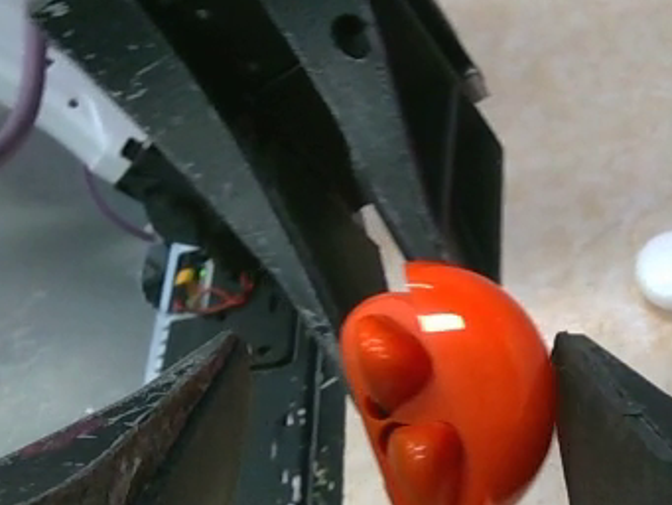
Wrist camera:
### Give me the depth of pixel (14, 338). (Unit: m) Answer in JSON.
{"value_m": 0.647}

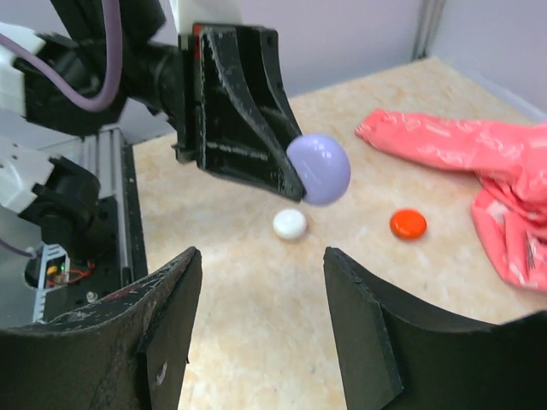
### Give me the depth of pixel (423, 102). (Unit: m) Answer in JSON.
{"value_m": 0.663}

